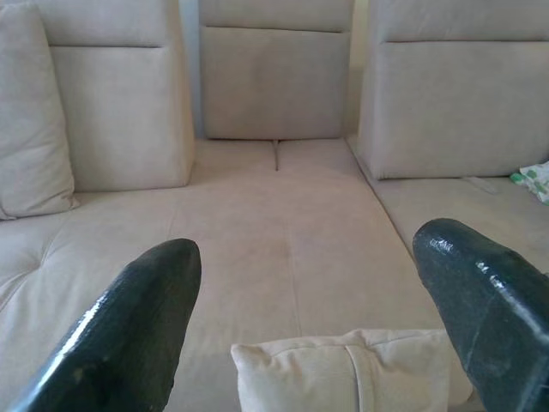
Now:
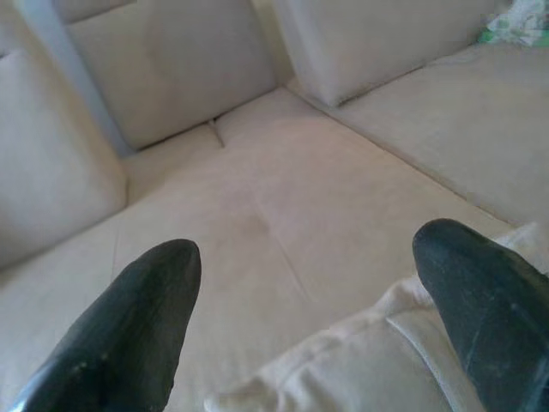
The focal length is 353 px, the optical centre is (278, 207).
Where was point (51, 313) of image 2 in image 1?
[116, 244]
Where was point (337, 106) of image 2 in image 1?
[378, 180]
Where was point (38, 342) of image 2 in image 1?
[104, 260]
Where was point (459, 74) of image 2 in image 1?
[480, 198]
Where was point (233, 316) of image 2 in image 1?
[246, 304]
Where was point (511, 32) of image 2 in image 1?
[534, 183]
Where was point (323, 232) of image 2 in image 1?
[327, 274]
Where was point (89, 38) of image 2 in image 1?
[214, 43]
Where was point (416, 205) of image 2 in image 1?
[399, 285]
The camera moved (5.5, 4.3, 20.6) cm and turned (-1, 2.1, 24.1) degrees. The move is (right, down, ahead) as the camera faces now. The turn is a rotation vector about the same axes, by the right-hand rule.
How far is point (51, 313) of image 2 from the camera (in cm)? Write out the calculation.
In image 1: (116, 244)
Lens distortion: small
With the camera's turn undone = (116, 244) rotated by (1, -2.1, -24.1) degrees = (130, 305)
Parallax in x = 130 − 51 = 79 px
Pixels from centre = 130 − 278 = -148 px
Depth = (focal length × move right − pixels from centre × move ahead) / parallax = (353 × 5.5 − (-148) × 20.6) / 79 = (1941.5 − (-3048.8)) / 79 = 4990.3 / 79 = 63.2 cm
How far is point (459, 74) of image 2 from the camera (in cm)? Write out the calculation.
In image 1: (480, 198)
Lens distortion: small
With the camera's turn undone = (480, 198) rotated by (1, -2.1, -24.1) degrees = (442, 115)
Parallax in y = 115 − 74 = 41 px
Pixels from centre = 115 − 207 = -92 px
Depth = (focal length × move down − pixels from centre × move ahead) / parallax = (353 × 4.3 − (-92) × 20.6) / 41 = (1517.9 − (-1895.2)) / 41 = 3413.1 / 41 = 83.2 cm
